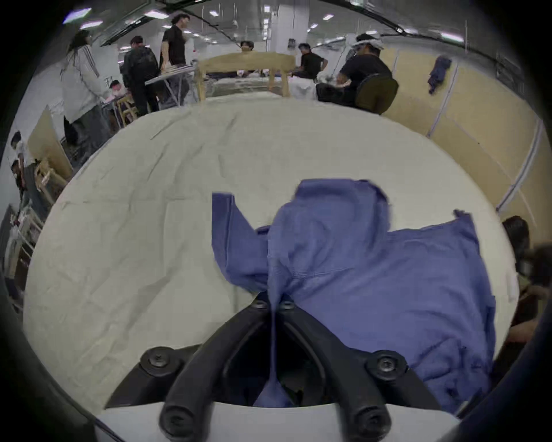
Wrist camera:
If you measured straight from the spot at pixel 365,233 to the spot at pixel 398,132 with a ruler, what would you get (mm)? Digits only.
732
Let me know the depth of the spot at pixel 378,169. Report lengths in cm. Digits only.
29.7
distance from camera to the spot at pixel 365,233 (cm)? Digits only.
17.6
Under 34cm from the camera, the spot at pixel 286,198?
yep
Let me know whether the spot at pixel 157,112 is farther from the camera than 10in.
yep
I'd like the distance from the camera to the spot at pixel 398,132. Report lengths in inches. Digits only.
21.6
